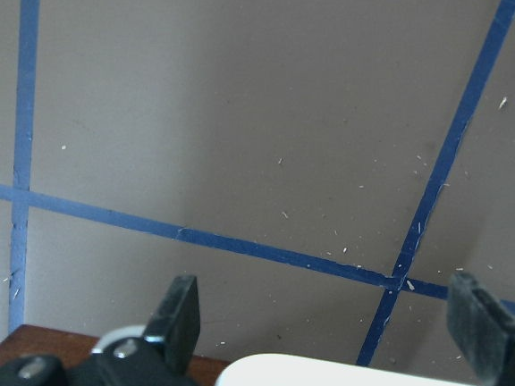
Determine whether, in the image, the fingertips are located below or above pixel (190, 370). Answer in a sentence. In the image, the fingertips are above pixel (190, 370).
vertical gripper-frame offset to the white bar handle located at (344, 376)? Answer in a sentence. For the arm to point straight at the white bar handle located at (344, 376), its up/down shift in the gripper's own frame is 5cm down.
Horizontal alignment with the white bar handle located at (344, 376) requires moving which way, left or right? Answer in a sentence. The side of the gripper that the white bar handle located at (344, 376) is on is the right.
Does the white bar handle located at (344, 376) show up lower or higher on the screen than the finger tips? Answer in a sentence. In the photo, the white bar handle located at (344, 376) appears lower than the finger tips.
